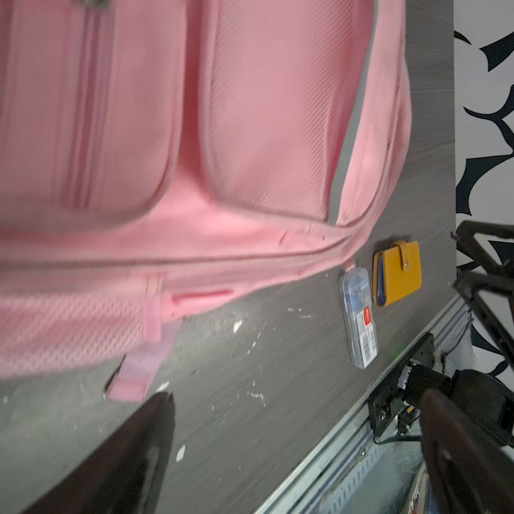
> Hand placement for shoving the wallet away from the gripper: right or left side of it, from the camera's view?
left
> In a nearest-first ordering of the wallet and the grey reflective strip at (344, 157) by distance from the camera, would placing the grey reflective strip second be wrong or correct?
wrong
